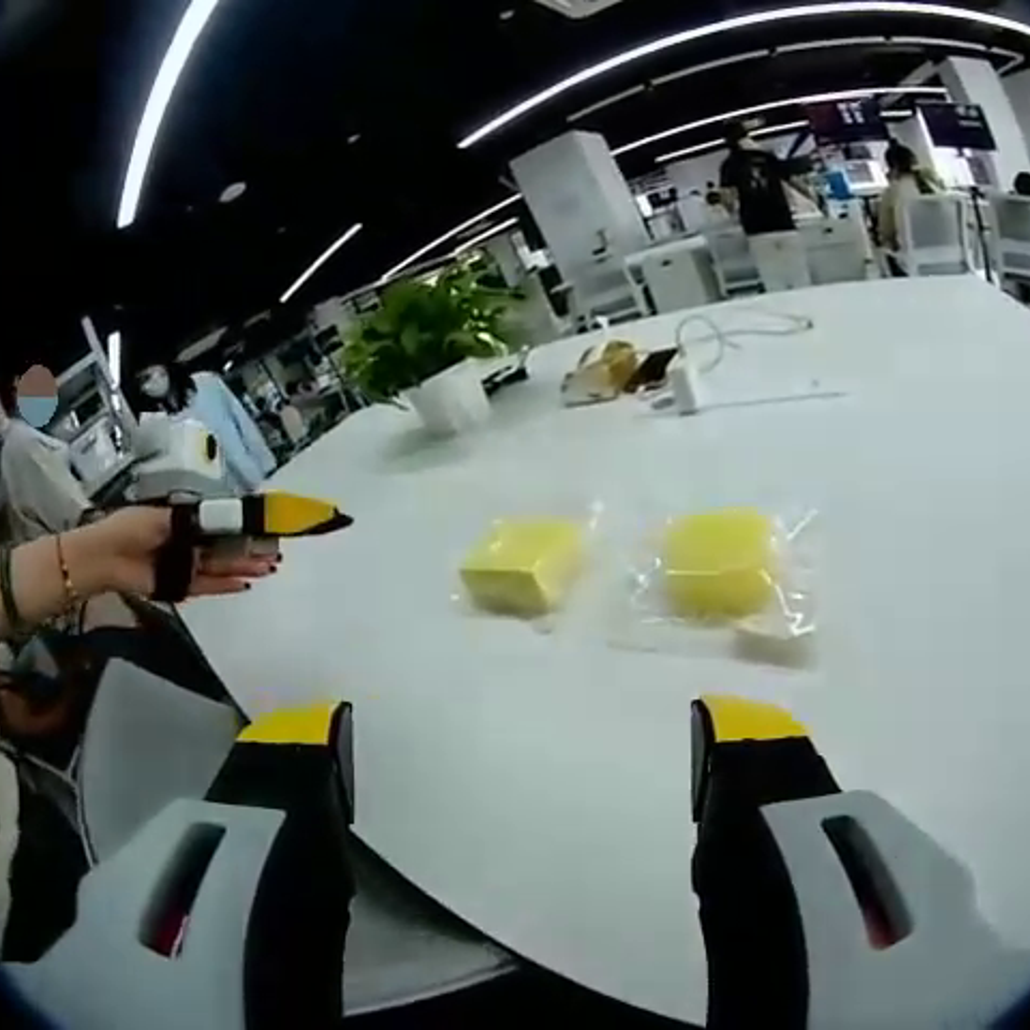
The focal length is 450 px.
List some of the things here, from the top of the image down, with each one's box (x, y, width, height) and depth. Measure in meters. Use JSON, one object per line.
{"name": "white chair", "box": [706, 227, 58, 69], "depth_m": 2.519}
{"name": "white chair", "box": [566, 255, 84, 71], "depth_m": 3.219}
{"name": "potted green plant", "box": [341, 268, 176, 168], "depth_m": 0.765}
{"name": "white power adapter", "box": [667, 352, 39, 64], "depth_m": 0.520}
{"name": "yellow sponge", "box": [663, 509, 112, 109], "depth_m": 0.270}
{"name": "yellow sponge", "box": [461, 519, 121, 97], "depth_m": 0.353}

